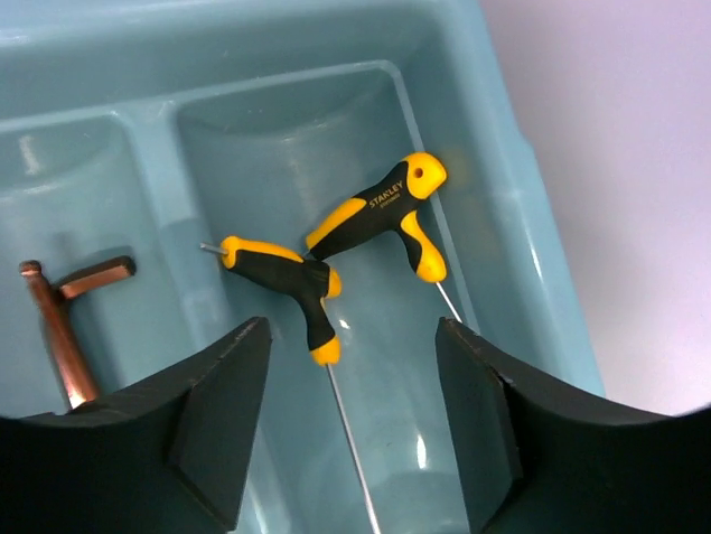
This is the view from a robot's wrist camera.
**So how far away from us is the point at x=136, y=106 in this picture?**
6.8 inches

**Distance from camera to the point at x=632, y=177 minus distance to the hex key seen at x=62, y=325: what is it?**
4.3 inches

**Compared with the point at x=148, y=48, is the point at x=362, y=477 farther from the camera? (Y/N)**
Y

**Let me know the depth of the point at x=279, y=488.**
6.2 inches

**Camera distance of the point at x=112, y=187?**
7.8 inches

**From where this photo was taken, how far away is the point at x=580, y=223?**
11.3 inches

**How far do you reckon the point at x=580, y=223 is from the hex key seen at x=62, y=325?**
11.7 inches

